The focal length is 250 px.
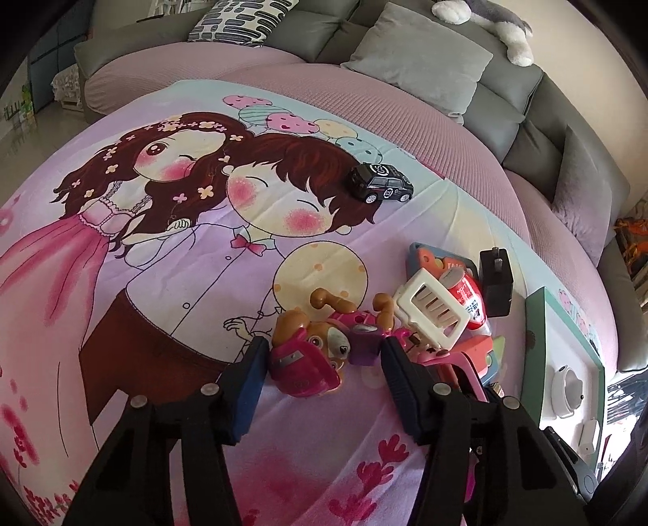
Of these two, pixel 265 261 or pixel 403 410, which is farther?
pixel 265 261

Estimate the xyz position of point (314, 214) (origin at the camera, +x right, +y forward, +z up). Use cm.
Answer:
(-0.7, 18.8, 5.0)

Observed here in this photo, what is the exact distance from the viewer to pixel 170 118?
7.86 inches

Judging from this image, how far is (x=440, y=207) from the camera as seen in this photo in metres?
0.250

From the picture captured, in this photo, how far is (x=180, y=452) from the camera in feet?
0.287

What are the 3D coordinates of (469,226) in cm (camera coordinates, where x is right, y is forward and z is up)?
(17.2, 25.2, 6.1)

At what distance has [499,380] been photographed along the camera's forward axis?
0.546 ft

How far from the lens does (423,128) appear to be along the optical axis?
0.406m

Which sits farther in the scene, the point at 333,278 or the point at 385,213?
the point at 385,213

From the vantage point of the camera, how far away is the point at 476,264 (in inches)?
8.78

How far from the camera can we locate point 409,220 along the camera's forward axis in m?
0.221

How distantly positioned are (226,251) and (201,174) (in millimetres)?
79

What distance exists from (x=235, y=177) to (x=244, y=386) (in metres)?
0.166

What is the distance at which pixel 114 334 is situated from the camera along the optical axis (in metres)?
0.104

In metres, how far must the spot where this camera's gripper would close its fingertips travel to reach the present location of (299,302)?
0.034

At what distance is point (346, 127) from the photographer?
29.0cm

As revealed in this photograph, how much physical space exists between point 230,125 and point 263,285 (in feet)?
0.617

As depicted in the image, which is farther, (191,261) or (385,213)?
(385,213)

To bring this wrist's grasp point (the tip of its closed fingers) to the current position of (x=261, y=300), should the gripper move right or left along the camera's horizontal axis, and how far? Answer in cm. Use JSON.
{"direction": "left", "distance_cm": 3.7}

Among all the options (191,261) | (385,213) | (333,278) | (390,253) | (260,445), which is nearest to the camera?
(260,445)

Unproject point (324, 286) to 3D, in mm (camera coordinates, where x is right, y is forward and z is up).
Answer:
(1, 164, -5)

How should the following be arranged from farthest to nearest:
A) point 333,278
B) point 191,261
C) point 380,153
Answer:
point 380,153 → point 333,278 → point 191,261

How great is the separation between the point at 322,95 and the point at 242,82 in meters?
0.154

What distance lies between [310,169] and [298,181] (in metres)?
0.022

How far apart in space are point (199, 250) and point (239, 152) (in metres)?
0.108

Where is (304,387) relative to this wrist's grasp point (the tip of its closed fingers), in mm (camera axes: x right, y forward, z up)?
(-8, -29, -13)

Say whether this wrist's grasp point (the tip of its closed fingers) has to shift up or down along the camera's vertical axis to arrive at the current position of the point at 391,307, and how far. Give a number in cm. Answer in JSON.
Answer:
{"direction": "up", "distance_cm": 1.8}
